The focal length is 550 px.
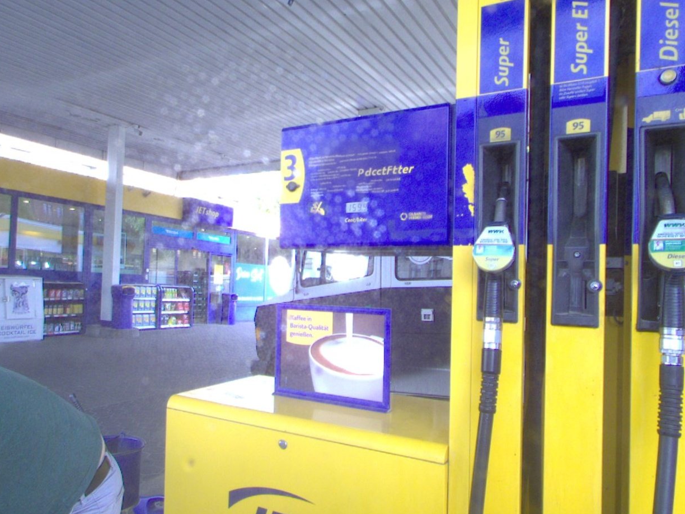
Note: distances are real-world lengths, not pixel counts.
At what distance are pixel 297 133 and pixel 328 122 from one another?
0.12 metres

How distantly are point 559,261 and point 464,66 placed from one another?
453 millimetres

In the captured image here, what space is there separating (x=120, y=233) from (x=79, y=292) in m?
1.55

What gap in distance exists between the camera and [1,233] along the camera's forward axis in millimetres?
14728

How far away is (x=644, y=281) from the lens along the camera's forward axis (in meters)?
1.18

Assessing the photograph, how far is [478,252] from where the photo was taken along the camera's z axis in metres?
1.23

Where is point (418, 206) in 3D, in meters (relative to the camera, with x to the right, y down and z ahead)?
(0.17, -0.11, 1.28)

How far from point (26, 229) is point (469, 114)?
58.4 feet

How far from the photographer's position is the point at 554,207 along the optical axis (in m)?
1.36

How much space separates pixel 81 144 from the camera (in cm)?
1372

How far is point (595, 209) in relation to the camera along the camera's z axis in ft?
4.51

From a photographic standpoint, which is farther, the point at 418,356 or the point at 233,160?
the point at 233,160

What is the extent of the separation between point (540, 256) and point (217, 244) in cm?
1587

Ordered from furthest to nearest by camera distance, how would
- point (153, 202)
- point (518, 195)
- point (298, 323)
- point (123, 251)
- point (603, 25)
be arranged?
point (153, 202) > point (123, 251) > point (298, 323) > point (518, 195) > point (603, 25)

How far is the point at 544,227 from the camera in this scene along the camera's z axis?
3.89 ft

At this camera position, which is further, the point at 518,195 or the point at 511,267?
the point at 518,195

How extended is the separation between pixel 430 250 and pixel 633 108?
1.79 ft

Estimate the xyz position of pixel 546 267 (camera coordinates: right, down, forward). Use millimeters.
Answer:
(413, 23, 1194)

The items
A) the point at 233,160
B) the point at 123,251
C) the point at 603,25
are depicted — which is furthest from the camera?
the point at 233,160

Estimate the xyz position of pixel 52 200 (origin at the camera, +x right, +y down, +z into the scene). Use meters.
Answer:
(-6.33, -1.19, 11.34)

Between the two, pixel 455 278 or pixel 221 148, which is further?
pixel 221 148

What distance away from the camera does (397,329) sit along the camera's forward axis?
560 centimetres

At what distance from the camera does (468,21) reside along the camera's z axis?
4.03 ft
